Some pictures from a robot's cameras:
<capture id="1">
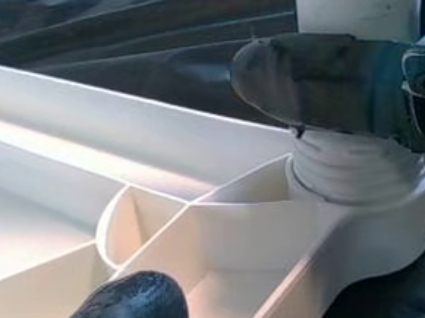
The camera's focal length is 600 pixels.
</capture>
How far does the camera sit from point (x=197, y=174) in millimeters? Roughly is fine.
274 millimetres

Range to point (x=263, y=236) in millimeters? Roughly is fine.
209 millimetres

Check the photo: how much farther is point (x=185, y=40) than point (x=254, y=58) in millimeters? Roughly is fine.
215 millimetres

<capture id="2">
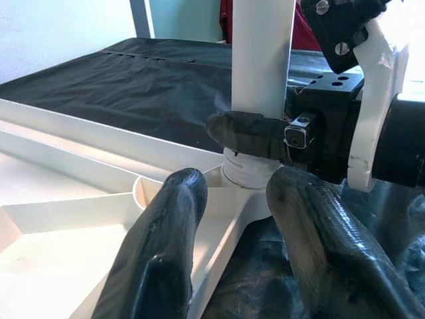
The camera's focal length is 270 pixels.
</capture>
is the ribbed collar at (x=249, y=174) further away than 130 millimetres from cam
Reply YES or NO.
YES

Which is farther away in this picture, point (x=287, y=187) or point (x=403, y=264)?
point (x=403, y=264)

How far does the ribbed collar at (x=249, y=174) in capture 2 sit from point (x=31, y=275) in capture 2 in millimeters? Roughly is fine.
156 millimetres

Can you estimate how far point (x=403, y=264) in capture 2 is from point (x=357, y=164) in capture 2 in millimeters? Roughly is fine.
94 millimetres

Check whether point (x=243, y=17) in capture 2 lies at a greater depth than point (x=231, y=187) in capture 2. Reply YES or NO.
NO

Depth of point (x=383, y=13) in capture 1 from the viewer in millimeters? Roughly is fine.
172 millimetres

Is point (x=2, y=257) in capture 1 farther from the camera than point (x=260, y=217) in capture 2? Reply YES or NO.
YES

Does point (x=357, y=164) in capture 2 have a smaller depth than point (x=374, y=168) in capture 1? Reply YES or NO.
YES

